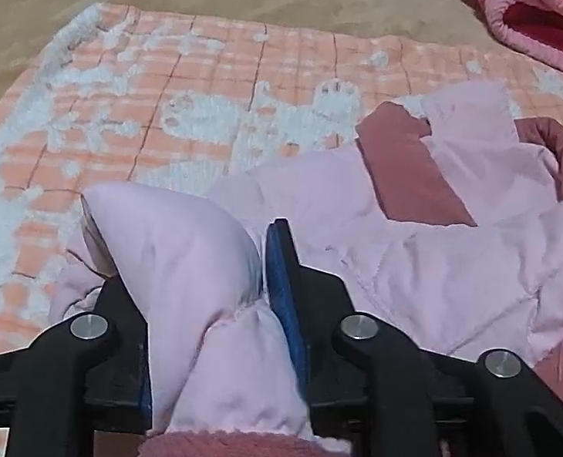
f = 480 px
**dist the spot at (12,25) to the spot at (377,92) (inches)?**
16.6 in

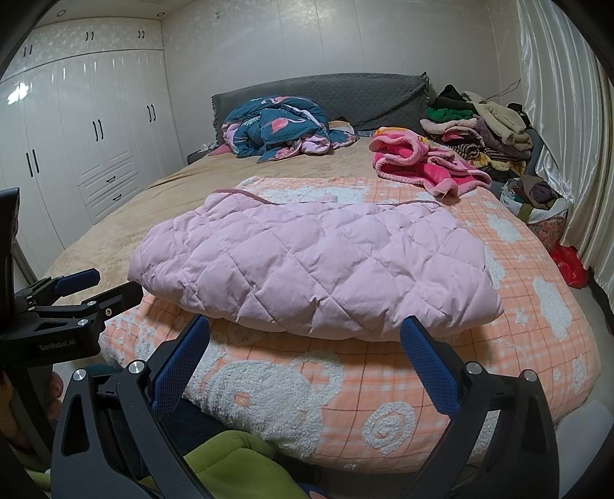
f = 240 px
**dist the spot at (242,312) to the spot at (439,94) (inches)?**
92.8 in

